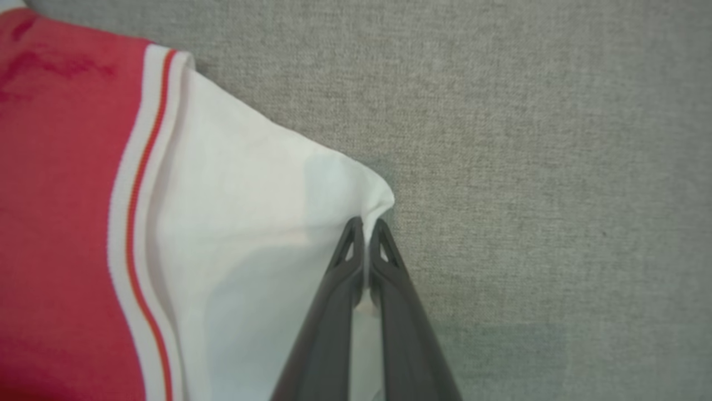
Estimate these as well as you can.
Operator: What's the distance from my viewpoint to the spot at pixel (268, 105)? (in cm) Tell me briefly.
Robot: It's roughly 9.9 cm from the lens.
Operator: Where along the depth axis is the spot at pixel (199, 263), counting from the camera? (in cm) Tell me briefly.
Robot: 9.9 cm, roughly.
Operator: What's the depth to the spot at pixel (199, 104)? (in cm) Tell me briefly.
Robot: 9.5 cm from the camera.
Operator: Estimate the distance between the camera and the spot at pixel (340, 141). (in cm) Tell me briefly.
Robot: Looks like 10.0 cm.
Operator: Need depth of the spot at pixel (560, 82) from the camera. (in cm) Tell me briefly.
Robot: Roughly 10.4 cm from the viewpoint.
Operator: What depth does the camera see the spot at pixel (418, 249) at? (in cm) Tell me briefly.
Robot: Depth: 10.3 cm.
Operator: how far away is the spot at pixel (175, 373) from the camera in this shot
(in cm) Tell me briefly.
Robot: 10.1 cm or so.
